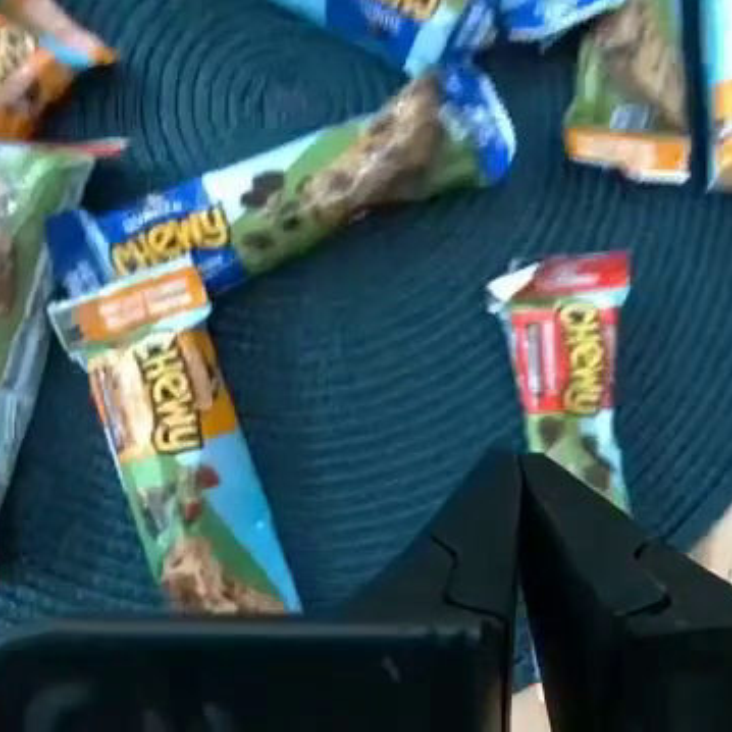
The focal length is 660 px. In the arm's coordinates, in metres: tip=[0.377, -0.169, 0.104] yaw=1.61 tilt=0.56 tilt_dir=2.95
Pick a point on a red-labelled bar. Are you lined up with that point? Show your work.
Red-labelled bar: at (569, 376)
Going straight down, the gripper lands at: (459, 492)
Error right in the picture ≈ 0.031 m
Error up in the picture ≈ 0.033 m
Picture right, in the arm's axes = (cos(yaw), sin(yaw)) = (cos(1.61), sin(1.61)) = (-0.039, 0.999)
Picture up, in the arm's axes = (-sin(yaw), cos(yaw)) = (-0.999, -0.039)
Move = error right × picture right + error up × picture up = 0.031 × (-0.039, 0.999) + 0.033 × (-0.999, -0.039) = (-0.034, 0.030) m
Target = tip + move = (0.377, -0.169) + (-0.034, 0.030) = (0.343, -0.139) m
Distance to move = √((-0.034)² + 0.030²) = 0.045 m
Lined up (within 0.02 m)? 0.045 ≥ 0.02, so no
